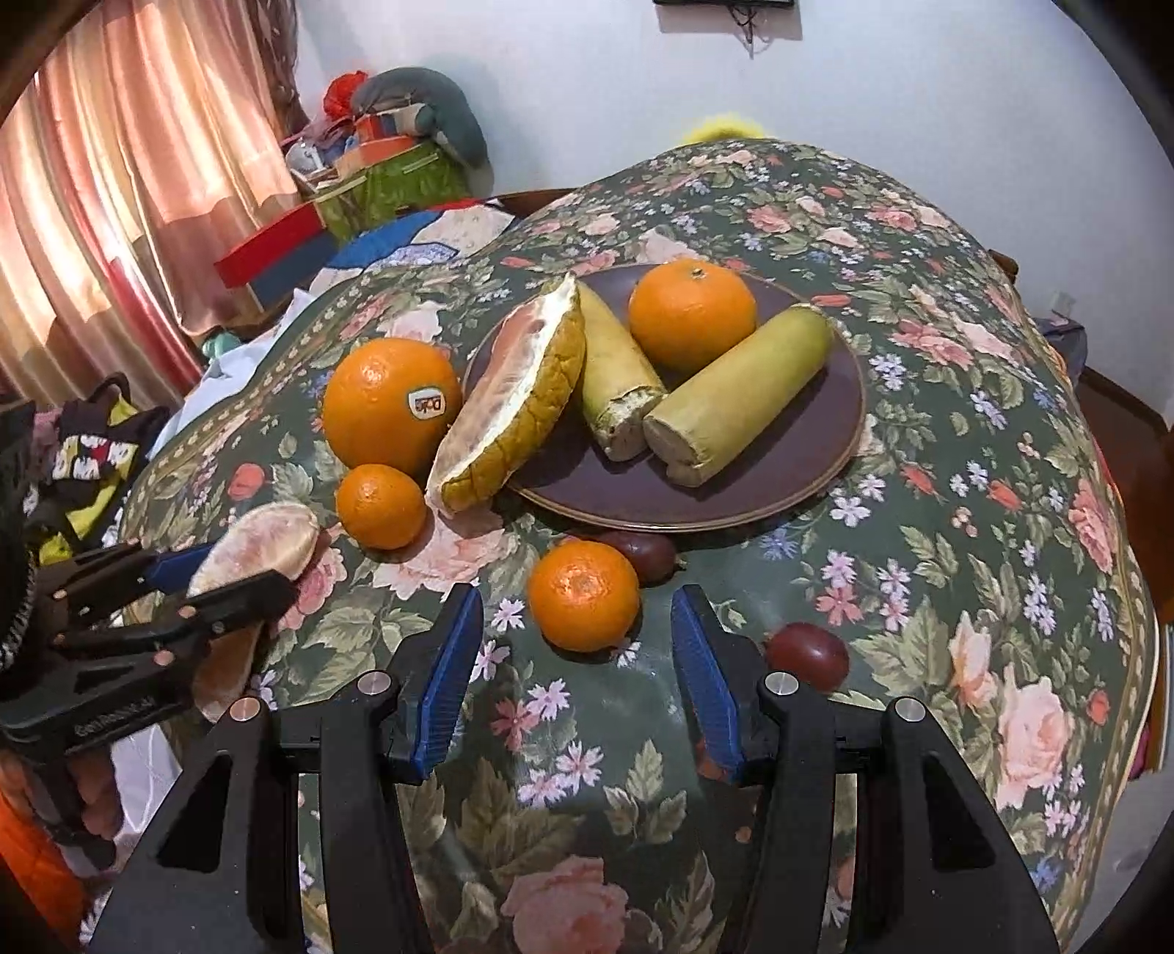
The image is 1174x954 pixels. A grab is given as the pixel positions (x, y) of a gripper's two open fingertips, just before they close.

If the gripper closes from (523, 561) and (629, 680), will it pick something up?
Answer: Yes

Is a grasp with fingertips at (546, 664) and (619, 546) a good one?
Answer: No

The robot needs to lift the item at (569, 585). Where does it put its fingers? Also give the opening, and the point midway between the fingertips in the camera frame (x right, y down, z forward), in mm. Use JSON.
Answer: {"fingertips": [[502, 629], [670, 580]], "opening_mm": 56, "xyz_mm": [4, 38, 140]}

